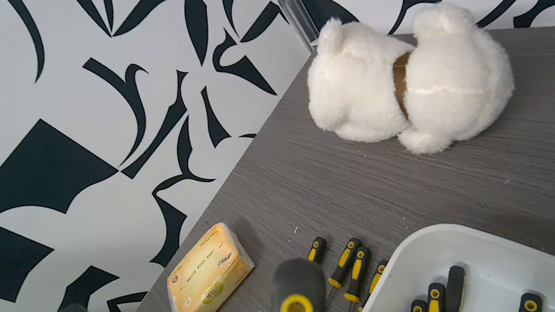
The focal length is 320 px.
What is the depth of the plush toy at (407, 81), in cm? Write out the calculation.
Real size ~ 22.1 cm
Endpoints: (309, 96), (510, 66)
Apparent size = sqrt((510 - 309)**2 + (96 - 66)**2) = 203 px
Distance from the camera = focal length * real size / apparent size = 320 * 22.1 / 203 = 34.8 cm
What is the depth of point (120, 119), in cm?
57.7
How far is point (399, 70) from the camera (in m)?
0.370
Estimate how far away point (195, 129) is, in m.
0.664
